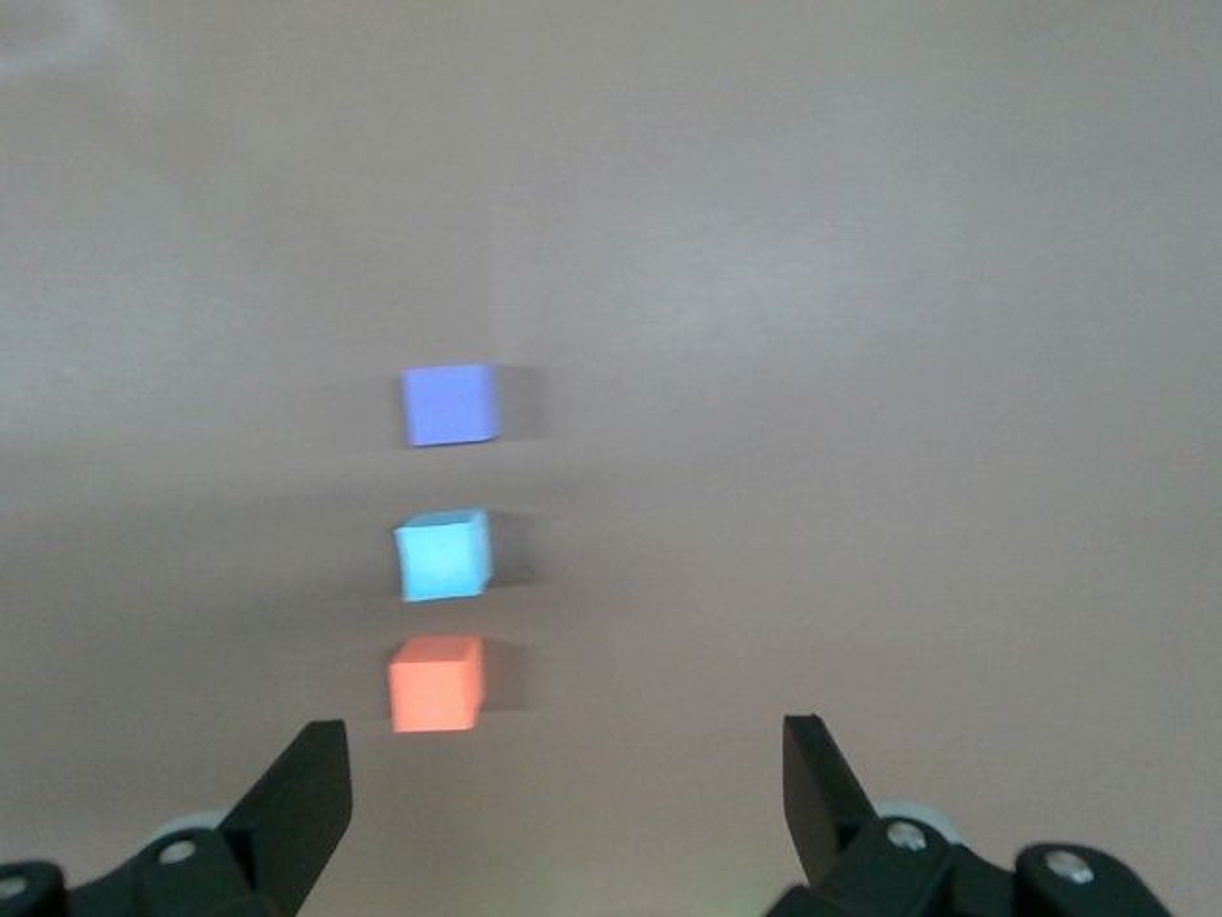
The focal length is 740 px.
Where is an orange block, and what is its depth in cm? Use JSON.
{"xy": [434, 669], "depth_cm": 61.0}
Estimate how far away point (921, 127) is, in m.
0.600
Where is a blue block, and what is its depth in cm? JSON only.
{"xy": [451, 400], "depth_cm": 57.9}
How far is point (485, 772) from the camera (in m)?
0.686
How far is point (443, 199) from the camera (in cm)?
61.3
